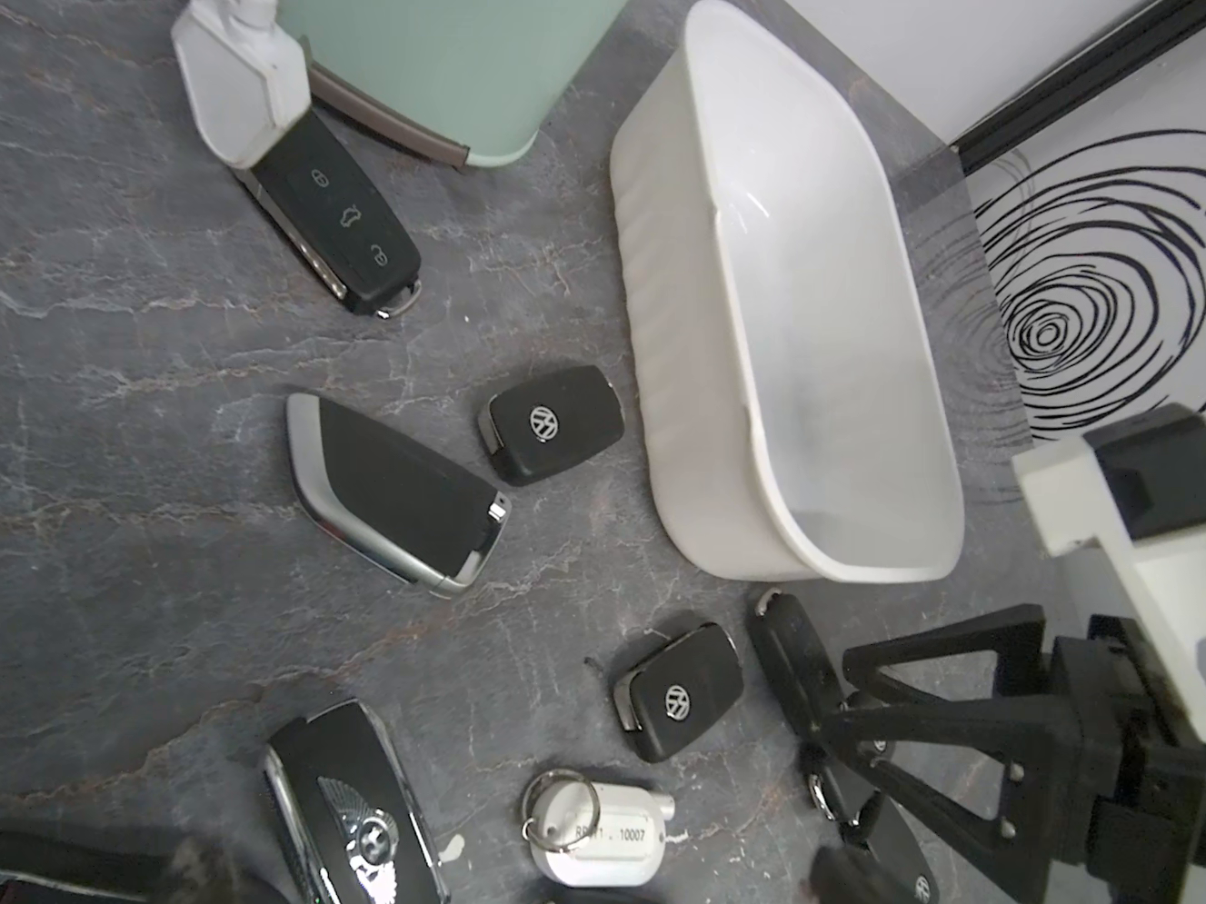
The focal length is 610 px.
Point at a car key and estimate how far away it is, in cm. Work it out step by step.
Pixel: (309, 184)
Edge pixels: (301, 254), (378, 190)
Apparent span = sqrt((378 - 301)**2 + (254 - 190)**2) = 100 px
Actual span ~ 3.4 cm
Distance = focal length * actual span / apparent span = 610 * 3.4 / 100 = 20.7 cm
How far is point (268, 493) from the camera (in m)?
0.182
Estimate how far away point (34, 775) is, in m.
0.139
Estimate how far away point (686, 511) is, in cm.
24.1
